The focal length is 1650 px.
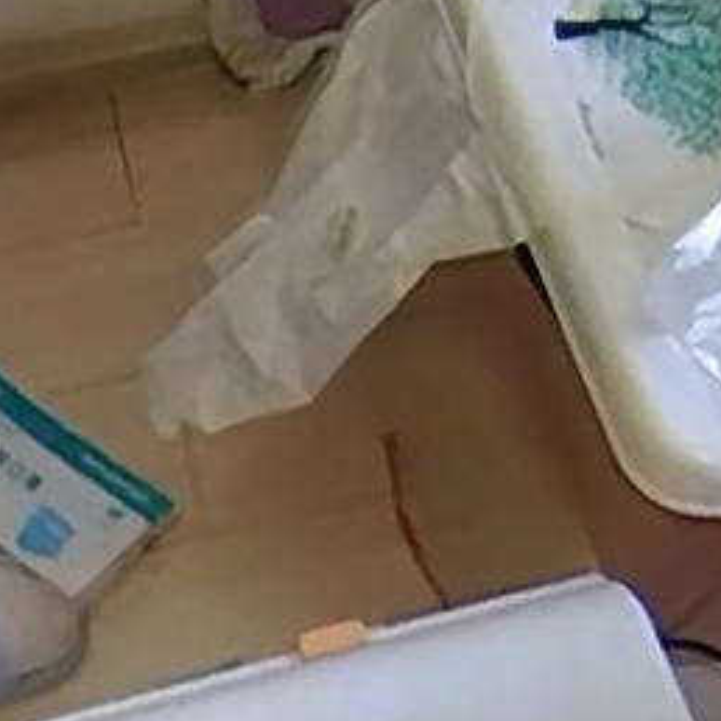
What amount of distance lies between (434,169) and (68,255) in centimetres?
48.5

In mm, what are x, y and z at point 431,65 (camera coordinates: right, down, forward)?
(39, -160, 889)

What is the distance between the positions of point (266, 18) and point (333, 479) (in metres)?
0.35

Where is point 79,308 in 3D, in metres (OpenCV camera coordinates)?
(-0.213, -0.040, 1.269)

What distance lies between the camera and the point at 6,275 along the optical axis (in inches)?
50.56

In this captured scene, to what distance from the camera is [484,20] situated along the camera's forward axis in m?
0.83

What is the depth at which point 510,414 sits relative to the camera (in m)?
1.12

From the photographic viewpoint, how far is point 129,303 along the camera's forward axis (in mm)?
1263

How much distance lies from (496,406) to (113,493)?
10.30 inches

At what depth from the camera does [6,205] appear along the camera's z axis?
4.243 feet

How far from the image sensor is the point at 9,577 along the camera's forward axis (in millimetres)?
1074

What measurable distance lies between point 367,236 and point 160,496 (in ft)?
0.90

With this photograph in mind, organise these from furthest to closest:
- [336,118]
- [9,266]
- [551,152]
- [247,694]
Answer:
[9,266], [336,118], [551,152], [247,694]

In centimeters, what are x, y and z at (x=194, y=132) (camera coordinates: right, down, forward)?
(-12.7, -17.4, 126.2)

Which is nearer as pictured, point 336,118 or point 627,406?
point 627,406

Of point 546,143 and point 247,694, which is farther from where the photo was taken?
point 546,143

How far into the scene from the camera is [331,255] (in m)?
0.96

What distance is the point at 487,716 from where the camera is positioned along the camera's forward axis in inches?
28.05

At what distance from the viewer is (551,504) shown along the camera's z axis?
3.593 feet

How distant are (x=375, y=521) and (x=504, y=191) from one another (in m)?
0.39

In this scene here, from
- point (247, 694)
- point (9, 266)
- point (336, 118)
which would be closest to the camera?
point (247, 694)

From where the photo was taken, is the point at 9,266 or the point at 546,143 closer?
the point at 546,143

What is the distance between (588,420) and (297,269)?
239 mm
